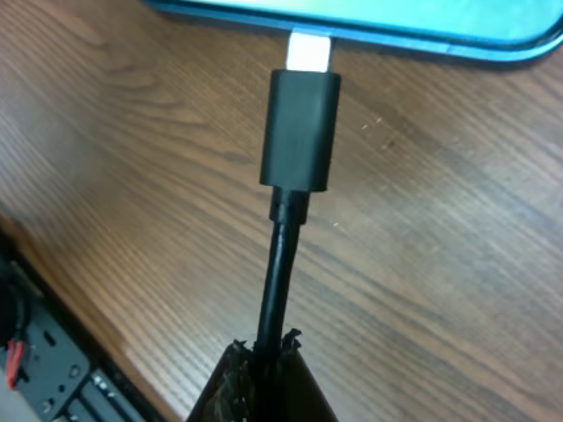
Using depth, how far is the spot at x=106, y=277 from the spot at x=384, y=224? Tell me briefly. Just about 236mm.
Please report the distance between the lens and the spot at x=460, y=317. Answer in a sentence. Its depth is about 281mm.
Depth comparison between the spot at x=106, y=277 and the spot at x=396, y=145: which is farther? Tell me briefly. The spot at x=106, y=277, by depth.
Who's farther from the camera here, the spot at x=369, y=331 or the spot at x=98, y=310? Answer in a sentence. The spot at x=98, y=310 is further away.
